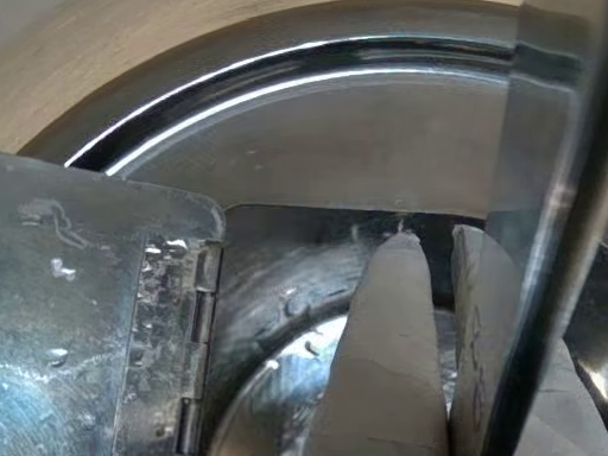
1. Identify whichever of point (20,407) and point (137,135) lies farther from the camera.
Point (137,135) sits farther back.
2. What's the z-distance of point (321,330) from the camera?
The camera is 179 millimetres from point (321,330).
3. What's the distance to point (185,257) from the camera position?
Around 184 millimetres.
